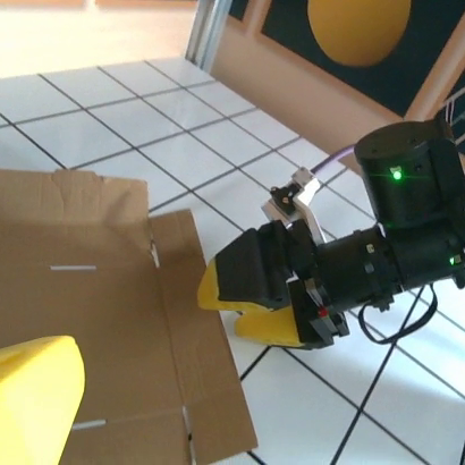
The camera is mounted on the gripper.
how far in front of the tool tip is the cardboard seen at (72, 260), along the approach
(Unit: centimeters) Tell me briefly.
Looks like 27.5 centimetres.
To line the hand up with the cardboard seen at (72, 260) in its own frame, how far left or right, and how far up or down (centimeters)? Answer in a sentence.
It's 21.1 centimetres to the left and 16.6 centimetres down.
